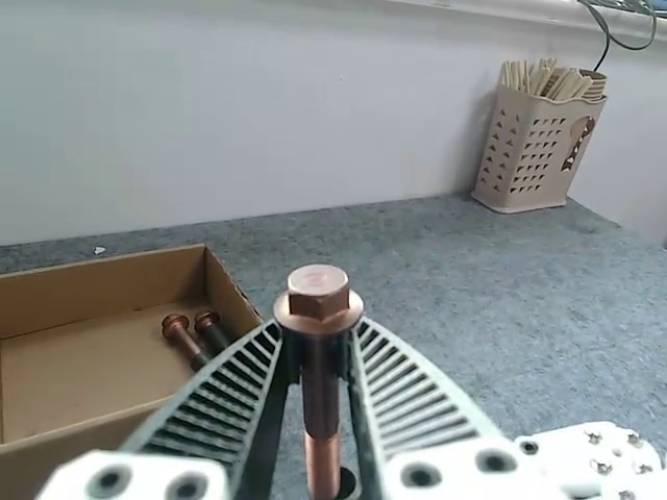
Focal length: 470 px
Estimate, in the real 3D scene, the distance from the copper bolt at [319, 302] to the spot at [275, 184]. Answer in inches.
Close to 17.1 inches.

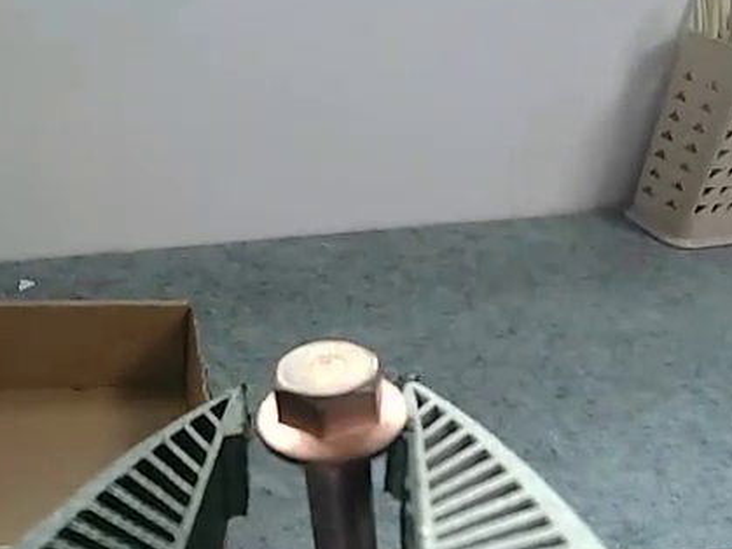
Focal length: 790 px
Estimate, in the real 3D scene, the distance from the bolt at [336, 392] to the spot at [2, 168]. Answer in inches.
Close to 16.4 inches.

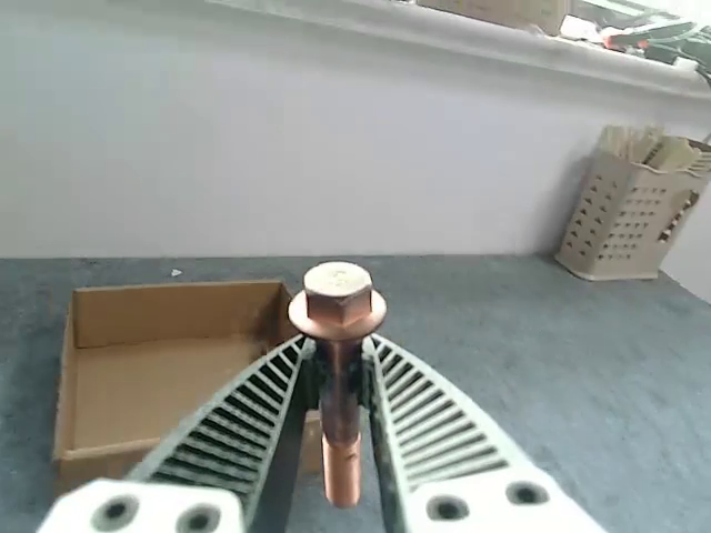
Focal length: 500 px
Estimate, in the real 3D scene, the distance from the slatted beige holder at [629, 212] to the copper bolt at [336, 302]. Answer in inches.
Close to 23.8 inches.

